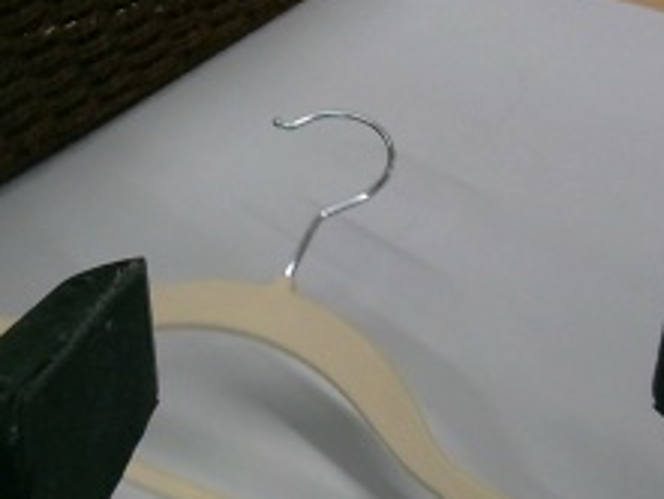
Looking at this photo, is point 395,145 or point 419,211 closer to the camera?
point 419,211

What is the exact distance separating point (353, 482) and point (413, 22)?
287 millimetres

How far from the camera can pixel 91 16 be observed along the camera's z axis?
1.099 ft

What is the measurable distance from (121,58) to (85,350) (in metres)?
0.313

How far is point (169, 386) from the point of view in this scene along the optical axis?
249mm

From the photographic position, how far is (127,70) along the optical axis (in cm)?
36.2

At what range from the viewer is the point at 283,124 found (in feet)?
1.134

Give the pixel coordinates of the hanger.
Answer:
[371,404]

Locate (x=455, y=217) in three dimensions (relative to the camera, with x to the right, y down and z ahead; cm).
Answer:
(5.4, -1.4, 28.5)

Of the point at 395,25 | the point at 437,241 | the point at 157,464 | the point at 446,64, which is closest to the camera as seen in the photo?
the point at 157,464

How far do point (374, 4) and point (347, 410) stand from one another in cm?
28.7

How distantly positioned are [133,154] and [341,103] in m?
0.114

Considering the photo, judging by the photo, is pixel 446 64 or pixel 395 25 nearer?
pixel 446 64

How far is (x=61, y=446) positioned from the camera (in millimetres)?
72

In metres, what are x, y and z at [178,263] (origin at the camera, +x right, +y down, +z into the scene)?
(-0.068, 0.006, 0.292)

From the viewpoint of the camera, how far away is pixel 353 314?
0.258m

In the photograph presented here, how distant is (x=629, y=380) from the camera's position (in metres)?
0.223

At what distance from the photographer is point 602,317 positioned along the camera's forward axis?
242 mm
